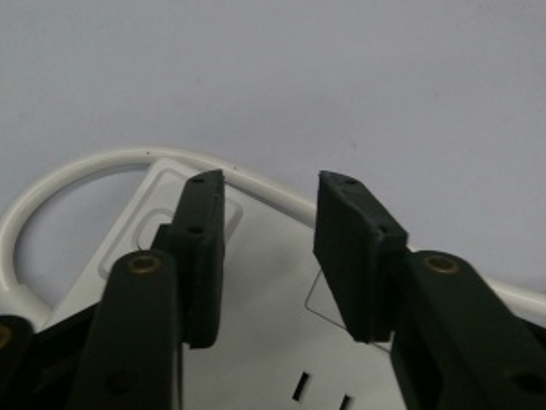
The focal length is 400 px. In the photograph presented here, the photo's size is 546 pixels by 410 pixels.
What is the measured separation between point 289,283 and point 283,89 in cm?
9.0

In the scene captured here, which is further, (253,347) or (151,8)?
(151,8)

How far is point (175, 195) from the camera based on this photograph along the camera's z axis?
11.9cm

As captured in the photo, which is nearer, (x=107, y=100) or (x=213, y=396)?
(x=213, y=396)

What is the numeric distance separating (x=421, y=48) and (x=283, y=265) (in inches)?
5.18

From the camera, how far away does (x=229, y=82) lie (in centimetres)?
16.7

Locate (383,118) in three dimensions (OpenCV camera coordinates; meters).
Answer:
(0.047, -0.037, 0.171)

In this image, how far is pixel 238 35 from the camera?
0.577ft

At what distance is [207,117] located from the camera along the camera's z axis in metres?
0.160

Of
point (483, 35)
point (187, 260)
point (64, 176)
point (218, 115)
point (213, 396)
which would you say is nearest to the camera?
point (187, 260)

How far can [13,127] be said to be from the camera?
147 millimetres

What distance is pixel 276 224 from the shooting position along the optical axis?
123mm

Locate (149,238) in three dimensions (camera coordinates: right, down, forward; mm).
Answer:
(-36, 10, 113)

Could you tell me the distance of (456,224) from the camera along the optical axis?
0.159 m

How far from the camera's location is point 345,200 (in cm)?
8.6

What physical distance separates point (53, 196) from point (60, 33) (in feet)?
0.251

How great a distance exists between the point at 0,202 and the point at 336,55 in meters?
0.151

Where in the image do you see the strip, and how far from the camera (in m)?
[260,345], 0.111 m
